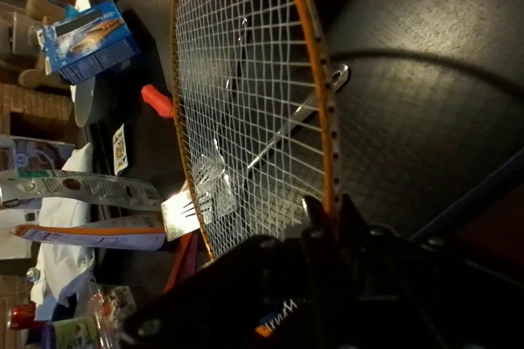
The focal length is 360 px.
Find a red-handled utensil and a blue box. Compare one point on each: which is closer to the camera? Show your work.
Red-handled utensil: pixel (157, 100), depth ≈ 57.8 cm
Blue box: pixel (90, 40), depth ≈ 69.3 cm
Depths: 57.8 < 69.3
Answer: red-handled utensil
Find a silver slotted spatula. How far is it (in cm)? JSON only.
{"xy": [179, 216], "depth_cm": 45.4}
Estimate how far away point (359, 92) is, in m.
0.297
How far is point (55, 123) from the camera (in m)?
4.414
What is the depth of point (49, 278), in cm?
77.5
